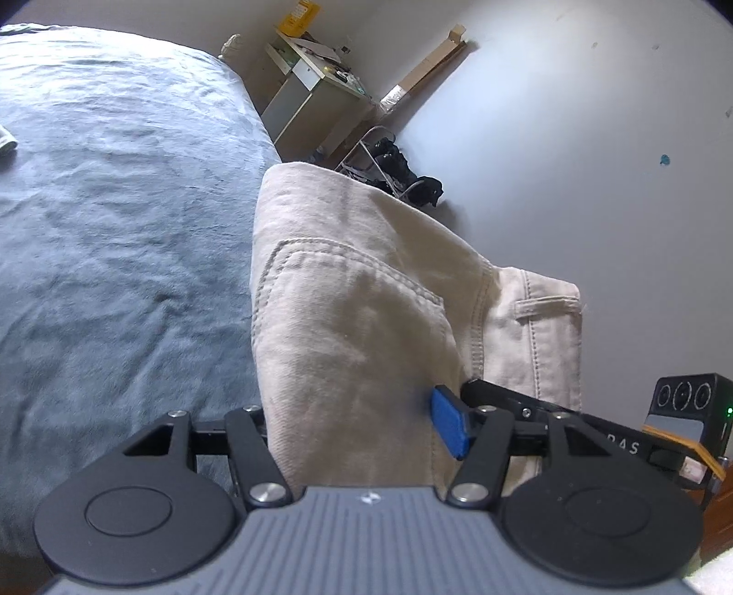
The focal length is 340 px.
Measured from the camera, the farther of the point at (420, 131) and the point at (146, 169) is the point at (420, 131).
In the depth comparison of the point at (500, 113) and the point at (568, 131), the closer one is the point at (568, 131).
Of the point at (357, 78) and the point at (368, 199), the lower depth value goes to the point at (368, 199).
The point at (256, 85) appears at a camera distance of 1.89m.
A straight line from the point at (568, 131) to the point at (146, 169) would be 1.58m long.
